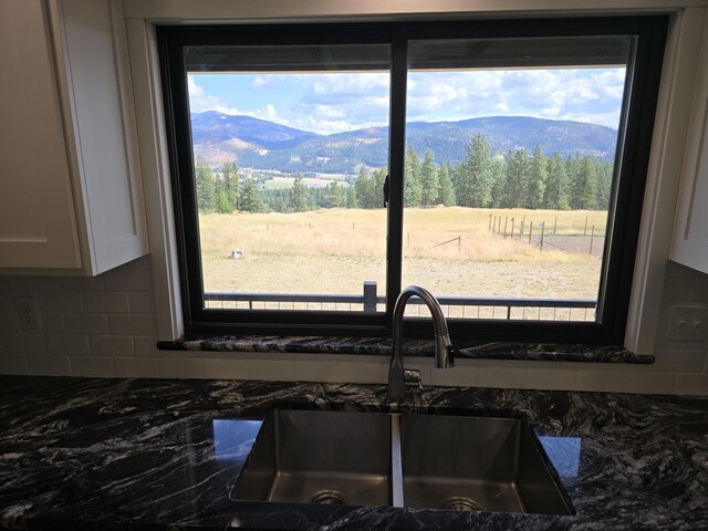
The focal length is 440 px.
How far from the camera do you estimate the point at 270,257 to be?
1602 mm

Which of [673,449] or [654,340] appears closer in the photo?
[673,449]

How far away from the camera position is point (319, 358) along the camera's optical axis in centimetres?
153

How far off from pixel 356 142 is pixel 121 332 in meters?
1.07

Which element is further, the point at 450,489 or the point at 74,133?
the point at 450,489

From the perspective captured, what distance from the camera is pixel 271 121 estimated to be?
1.49m

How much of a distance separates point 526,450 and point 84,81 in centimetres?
161

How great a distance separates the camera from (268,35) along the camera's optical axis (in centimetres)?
140

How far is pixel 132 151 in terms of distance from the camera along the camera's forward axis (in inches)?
54.0

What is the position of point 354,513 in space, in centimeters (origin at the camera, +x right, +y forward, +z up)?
(0, 97, -55)

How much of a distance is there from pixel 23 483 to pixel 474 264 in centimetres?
141

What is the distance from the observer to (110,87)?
1.26 meters

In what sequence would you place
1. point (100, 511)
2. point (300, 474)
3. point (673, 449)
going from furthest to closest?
point (300, 474) → point (673, 449) → point (100, 511)

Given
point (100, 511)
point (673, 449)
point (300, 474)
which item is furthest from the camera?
point (300, 474)

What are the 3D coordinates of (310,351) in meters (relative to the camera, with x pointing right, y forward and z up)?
(-0.15, 1.52, -0.30)

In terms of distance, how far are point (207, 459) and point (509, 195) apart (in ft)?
3.98

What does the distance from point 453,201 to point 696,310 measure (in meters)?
0.85

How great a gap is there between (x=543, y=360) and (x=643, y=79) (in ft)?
3.05

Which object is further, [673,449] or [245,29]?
[245,29]

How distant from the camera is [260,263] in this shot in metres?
1.61

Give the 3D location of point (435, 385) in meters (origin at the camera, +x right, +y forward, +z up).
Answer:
(0.28, 1.51, -0.42)

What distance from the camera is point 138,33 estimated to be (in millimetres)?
1329

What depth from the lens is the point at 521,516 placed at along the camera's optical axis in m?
0.96
